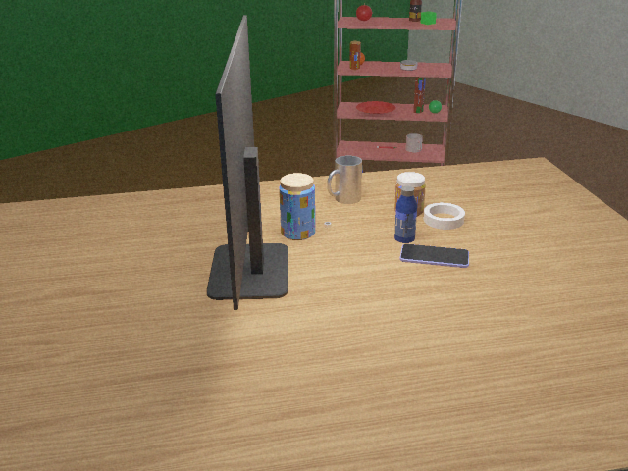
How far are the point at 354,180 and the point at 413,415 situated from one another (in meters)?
0.787

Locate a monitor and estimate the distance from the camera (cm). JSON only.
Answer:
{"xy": [242, 194], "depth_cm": 127.7}

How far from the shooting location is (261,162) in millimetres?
4069

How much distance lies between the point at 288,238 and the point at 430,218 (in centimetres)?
35.2

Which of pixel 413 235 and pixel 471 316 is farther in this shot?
pixel 413 235

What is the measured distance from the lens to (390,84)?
5.536m

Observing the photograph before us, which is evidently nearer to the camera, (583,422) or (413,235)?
(583,422)

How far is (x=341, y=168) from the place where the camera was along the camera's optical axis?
1702mm

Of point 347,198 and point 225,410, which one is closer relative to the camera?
point 225,410

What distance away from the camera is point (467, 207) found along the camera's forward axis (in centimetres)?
172.0

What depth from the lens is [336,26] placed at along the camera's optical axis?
3179 millimetres

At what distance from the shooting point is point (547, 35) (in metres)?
4.783

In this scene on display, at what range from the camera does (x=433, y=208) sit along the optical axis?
1677mm

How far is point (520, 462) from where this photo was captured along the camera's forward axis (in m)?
0.974

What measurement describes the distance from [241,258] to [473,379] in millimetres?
465

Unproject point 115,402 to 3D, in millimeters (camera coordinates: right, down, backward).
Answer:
(-329, 277, -1095)

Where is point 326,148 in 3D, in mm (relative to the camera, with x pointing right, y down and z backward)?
(79, -560, -4261)

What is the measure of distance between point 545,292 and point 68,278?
1.016 meters
